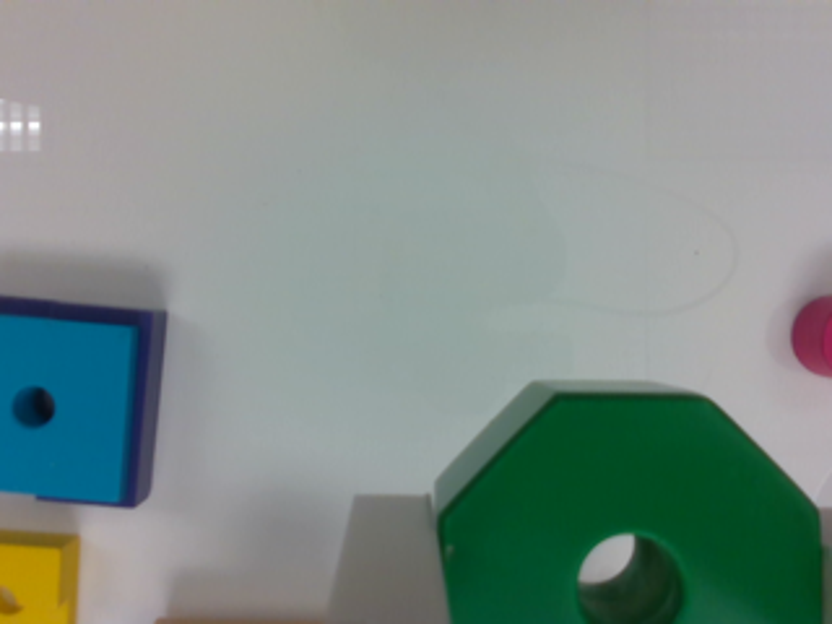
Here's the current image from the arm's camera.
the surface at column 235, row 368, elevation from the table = 0 centimeters
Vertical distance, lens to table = 33 centimeters
